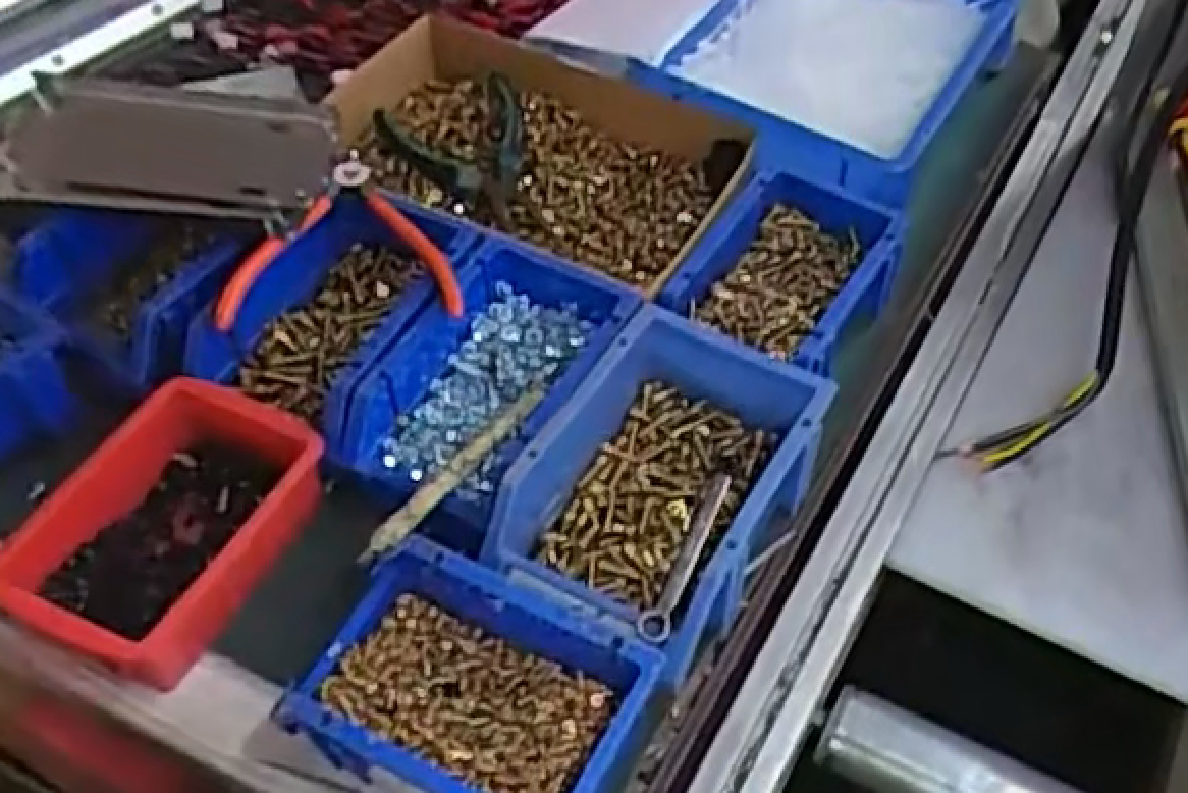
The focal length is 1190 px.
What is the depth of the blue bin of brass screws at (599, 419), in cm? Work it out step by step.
Edge pixels: (750, 349), (577, 607)
Physical size ~ 16.6 cm
Size in the image = sqrt((750 - 577)**2 + (607 - 349)**2) = 311 px
Depth = focal length * physical size / size in the image = 1190 * 16.6 / 311 = 63.5 cm
